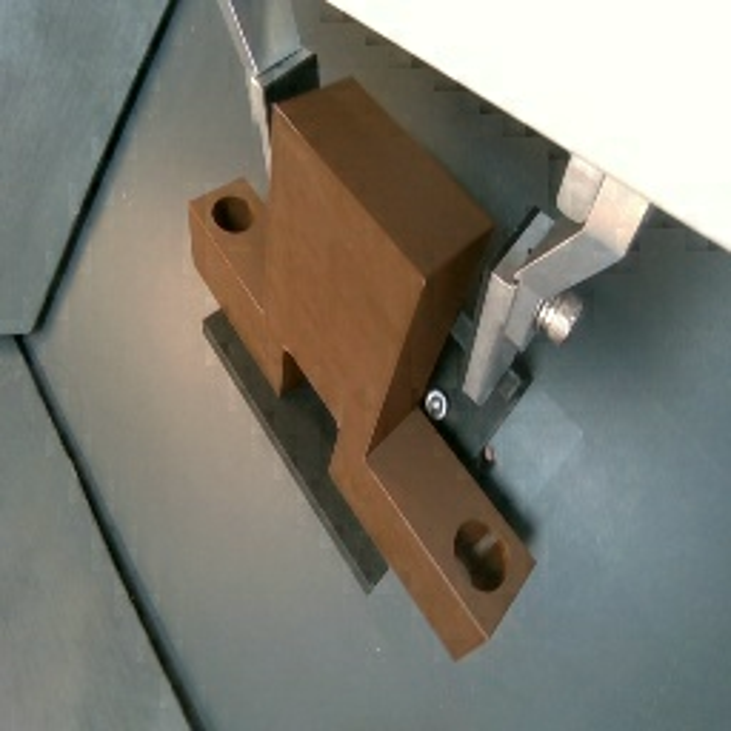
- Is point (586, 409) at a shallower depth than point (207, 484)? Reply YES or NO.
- YES.
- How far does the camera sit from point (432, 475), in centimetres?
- 16 cm.
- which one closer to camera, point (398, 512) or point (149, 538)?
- Point (398, 512).
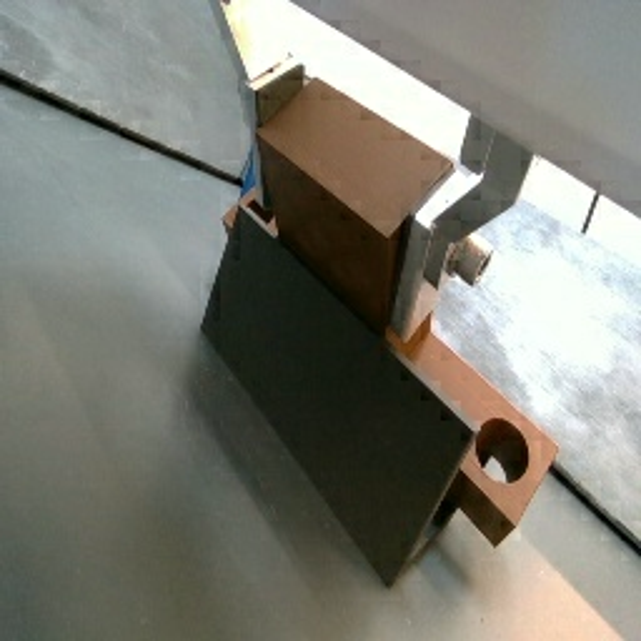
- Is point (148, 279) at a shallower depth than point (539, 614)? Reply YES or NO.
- NO.
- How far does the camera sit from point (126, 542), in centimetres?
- 9 cm.
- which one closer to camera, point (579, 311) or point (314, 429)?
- Point (314, 429).
